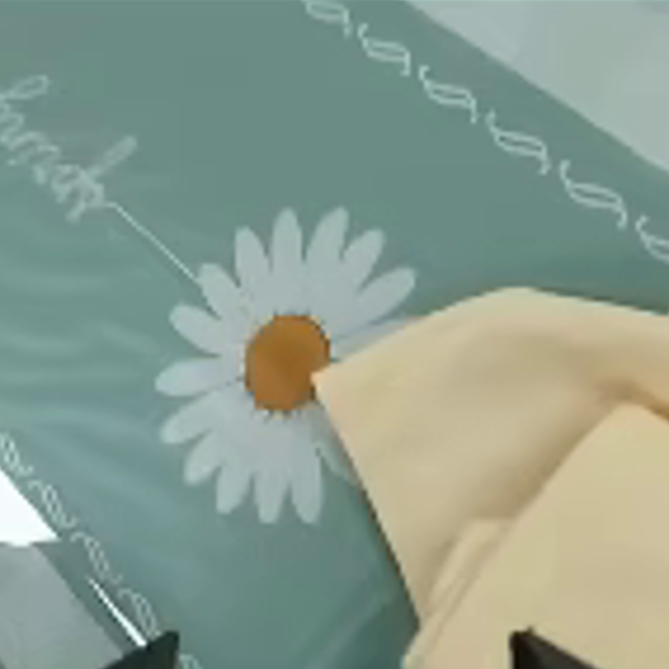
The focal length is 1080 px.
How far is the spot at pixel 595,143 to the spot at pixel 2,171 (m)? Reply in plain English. The estimated distance from the spot at pixel 2,171 to the spot at pixel 595,143 is 0.277 m.
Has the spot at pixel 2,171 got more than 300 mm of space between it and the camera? Yes.
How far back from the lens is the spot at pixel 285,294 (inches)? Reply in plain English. The estimated depth of the spot at pixel 285,294 from the camera is 16.4 in.
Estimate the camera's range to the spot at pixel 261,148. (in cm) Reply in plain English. Looking through the camera, the spot at pixel 261,148 is about 43.4 cm away.
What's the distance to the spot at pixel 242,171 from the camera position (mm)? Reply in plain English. Looking through the camera, the spot at pixel 242,171 is about 438 mm away.
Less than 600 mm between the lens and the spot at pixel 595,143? Yes.
